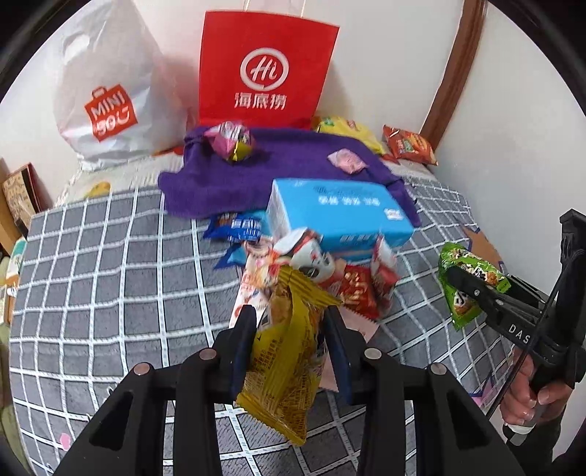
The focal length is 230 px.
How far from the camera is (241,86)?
0.310m

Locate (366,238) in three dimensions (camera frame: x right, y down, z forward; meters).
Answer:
(0.080, -0.017, 0.223)

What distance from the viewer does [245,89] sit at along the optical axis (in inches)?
12.44

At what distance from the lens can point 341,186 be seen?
0.248 metres

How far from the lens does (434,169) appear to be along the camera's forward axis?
622mm

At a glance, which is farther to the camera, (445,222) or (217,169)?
(445,222)

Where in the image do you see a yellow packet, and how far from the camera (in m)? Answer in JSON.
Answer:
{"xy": [289, 352], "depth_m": 0.090}

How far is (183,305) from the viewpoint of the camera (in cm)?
18.9

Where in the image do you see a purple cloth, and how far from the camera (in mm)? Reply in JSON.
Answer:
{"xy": [286, 165], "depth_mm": 359}

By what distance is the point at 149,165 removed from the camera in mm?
312

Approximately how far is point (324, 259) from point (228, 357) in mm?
113

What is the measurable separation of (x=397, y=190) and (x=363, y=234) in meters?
0.177

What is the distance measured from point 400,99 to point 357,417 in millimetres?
743

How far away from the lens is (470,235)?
14.32 inches

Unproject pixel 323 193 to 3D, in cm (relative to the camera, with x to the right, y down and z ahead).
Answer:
(3.6, -6.4, 23.0)

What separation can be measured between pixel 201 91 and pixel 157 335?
0.382 meters

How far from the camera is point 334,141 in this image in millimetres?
421

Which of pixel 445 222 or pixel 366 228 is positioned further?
pixel 445 222

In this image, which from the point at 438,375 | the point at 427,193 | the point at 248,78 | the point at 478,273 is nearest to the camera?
the point at 438,375
